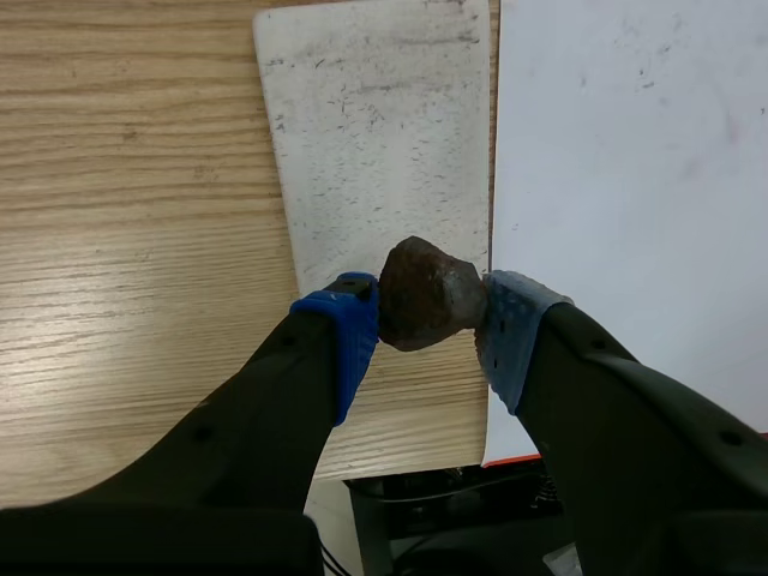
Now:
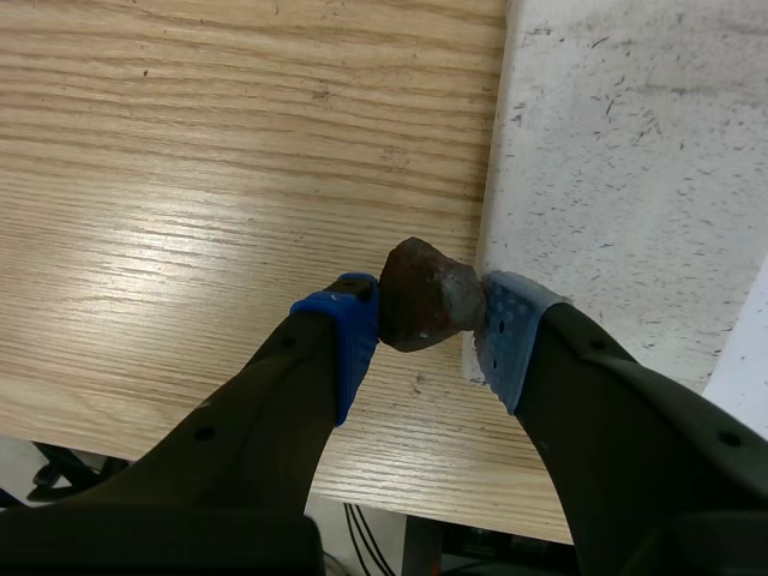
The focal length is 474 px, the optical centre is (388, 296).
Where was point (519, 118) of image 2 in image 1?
[281, 126]
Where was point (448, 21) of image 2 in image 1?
[216, 62]
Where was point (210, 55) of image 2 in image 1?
[21, 117]
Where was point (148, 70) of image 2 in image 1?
out of view
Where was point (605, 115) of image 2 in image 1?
[342, 113]
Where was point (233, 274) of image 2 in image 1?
[94, 303]
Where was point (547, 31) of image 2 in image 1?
[280, 61]
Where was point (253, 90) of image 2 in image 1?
[70, 141]
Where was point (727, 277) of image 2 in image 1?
[469, 213]
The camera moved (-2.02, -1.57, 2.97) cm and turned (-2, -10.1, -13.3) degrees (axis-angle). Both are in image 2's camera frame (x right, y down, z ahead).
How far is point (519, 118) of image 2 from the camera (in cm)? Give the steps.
In image 1: (281, 126)
Lens distortion: small
Without the rotation = (281, 126) rotated by (2, 10.1, 13.3) degrees = (408, 100)
Shift in x = 408 - 519 = -111 px
Pixels from centre = 408 - 388 = 20 px
Depth = (focal length * move right - pixels from centre * move ahead) / shift = (474 * (-2.02) - 20 * 2.97) / (-111) = (-957.48 - 59.4) / (-111) = -1016.88 / (-111) = 9.2 cm
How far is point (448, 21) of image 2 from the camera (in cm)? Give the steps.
In image 1: (216, 62)
Lens distortion: small
Without the rotation = (216, 62) rotated by (2, 10.1, 13.3) degrees = (361, 27)
Shift in x = 361 - 448 = -87 px
Pixels from centre = 361 - 388 = -27 px
Depth = (focal length * move right - pixels from centre * move ahead) / shift = (474 * (-2.02) - (-27) * 2.97) / (-87) = (-957.48 - (-80.19)) / (-87) = -877.29 / (-87) = 10.1 cm
